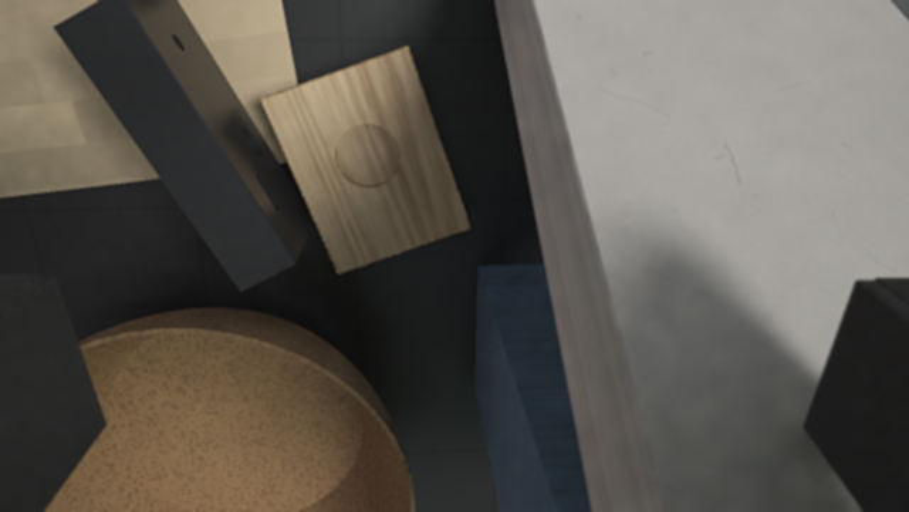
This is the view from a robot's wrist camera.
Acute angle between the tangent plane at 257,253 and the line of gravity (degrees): 90°
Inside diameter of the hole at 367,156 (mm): 22 mm
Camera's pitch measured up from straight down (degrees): 21°
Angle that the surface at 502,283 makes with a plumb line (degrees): 0°
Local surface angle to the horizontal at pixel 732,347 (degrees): 57°
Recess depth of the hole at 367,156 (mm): 4 mm
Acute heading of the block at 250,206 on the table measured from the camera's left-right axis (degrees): 63°
